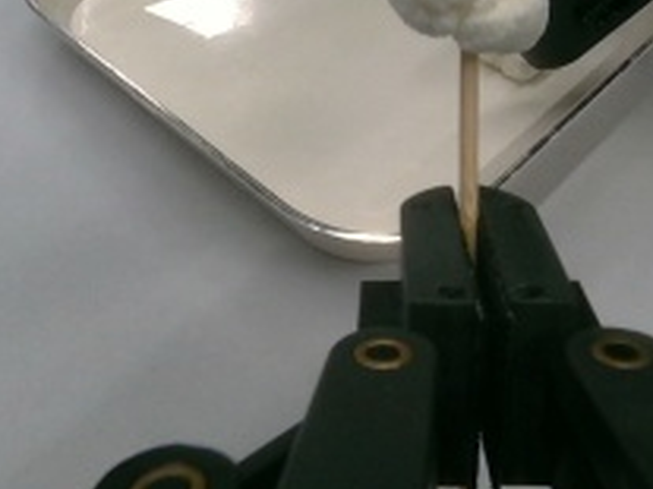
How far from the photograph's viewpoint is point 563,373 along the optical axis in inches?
2.66

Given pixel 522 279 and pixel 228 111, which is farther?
pixel 228 111

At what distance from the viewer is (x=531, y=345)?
0.073 meters

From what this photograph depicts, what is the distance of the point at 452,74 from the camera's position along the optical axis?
0.651 ft

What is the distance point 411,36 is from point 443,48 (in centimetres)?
1.1

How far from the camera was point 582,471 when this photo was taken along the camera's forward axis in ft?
0.220

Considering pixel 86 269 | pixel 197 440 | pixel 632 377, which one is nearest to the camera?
pixel 632 377

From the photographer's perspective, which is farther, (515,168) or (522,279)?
(515,168)

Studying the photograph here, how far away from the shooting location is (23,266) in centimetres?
15.9

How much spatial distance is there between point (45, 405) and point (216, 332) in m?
0.035

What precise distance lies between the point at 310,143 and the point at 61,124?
6.5 cm

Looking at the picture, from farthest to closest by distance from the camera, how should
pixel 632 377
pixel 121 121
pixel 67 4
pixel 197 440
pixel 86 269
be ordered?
pixel 67 4 → pixel 121 121 → pixel 86 269 → pixel 197 440 → pixel 632 377

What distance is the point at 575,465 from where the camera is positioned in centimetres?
6.9

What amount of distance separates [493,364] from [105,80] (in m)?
0.154

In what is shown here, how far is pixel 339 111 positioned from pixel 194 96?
1.58 inches

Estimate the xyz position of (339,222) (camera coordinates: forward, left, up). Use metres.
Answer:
(0.167, -0.004, 0.006)

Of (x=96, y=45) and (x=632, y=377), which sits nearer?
(x=632, y=377)

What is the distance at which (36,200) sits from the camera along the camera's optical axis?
0.558 feet

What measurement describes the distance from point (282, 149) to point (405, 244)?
96 millimetres

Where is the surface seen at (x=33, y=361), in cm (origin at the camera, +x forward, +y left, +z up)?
(14.6, 5.9, -2.3)

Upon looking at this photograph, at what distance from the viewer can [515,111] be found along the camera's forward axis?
0.625 feet

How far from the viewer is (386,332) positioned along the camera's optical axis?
7.4 cm

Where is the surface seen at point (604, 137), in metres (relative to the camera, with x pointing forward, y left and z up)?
(0.188, -0.080, 0.031)
